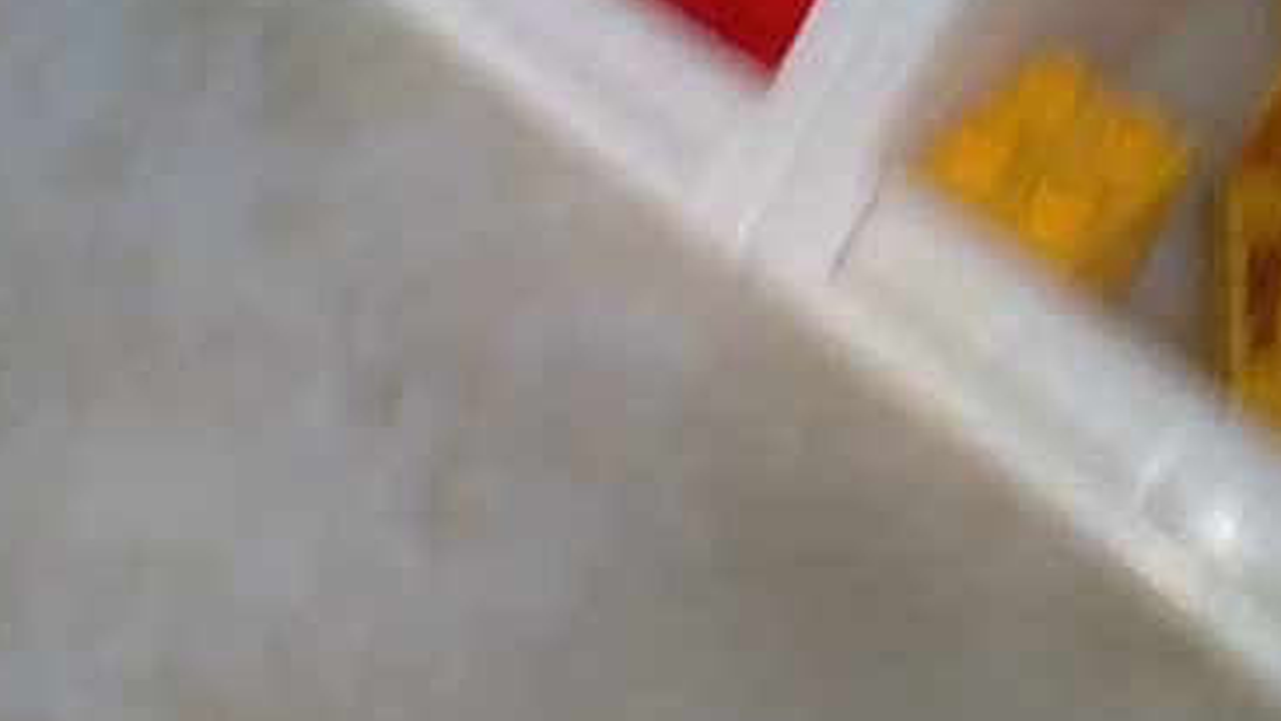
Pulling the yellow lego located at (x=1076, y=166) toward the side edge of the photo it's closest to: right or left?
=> right
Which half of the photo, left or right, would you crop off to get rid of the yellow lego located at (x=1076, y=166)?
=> right
